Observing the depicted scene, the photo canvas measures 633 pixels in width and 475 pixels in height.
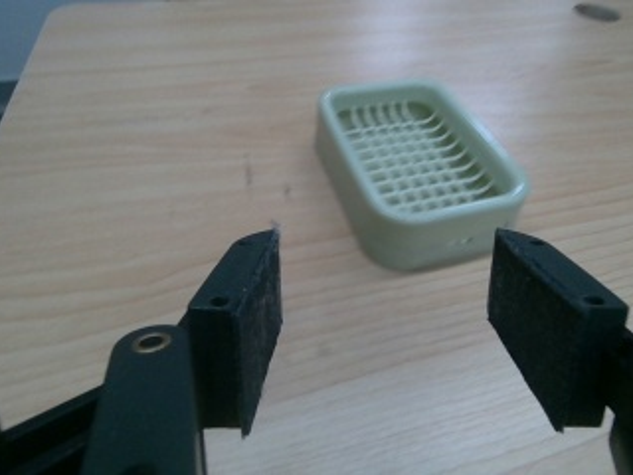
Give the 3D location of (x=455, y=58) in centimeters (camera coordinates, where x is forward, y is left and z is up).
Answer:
(39.0, -13.0, 16.6)

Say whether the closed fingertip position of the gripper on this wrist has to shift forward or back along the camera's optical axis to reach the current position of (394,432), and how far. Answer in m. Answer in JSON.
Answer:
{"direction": "forward", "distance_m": 0.050}

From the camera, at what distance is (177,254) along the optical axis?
0.23m

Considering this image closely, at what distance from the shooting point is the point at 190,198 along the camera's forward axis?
25.5 cm

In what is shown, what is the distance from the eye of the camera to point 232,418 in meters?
0.07

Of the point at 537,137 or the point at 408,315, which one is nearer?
the point at 408,315

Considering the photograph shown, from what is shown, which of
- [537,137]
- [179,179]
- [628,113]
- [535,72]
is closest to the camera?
[179,179]

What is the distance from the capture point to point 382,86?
0.27 meters

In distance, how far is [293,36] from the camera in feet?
1.38

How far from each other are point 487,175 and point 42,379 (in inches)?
9.09

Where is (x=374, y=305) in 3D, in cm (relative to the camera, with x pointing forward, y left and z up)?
(20.3, -2.8, -3.2)

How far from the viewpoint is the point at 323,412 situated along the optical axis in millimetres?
169

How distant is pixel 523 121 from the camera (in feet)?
1.04

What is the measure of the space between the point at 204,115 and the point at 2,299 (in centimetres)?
17.4

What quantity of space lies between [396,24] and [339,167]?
0.28 meters

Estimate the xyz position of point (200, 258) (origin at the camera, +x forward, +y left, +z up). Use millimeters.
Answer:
(224, 59, -11)

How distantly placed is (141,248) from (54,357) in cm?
6.5

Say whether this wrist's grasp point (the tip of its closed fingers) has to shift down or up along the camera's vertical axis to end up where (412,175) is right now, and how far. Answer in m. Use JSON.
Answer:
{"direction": "up", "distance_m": 0.044}

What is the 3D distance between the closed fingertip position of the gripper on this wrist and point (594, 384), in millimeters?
56

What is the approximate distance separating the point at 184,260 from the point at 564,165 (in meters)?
0.25

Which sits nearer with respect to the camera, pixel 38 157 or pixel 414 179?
pixel 414 179

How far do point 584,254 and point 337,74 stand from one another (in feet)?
0.79

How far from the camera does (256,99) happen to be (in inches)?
13.14

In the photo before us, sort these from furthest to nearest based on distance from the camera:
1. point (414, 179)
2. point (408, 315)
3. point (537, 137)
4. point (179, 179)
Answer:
point (537, 137), point (179, 179), point (414, 179), point (408, 315)

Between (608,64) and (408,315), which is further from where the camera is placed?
(608,64)

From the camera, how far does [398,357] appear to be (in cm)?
18.4

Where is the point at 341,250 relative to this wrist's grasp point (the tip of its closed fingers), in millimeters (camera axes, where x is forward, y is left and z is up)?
(114, 3, 1)
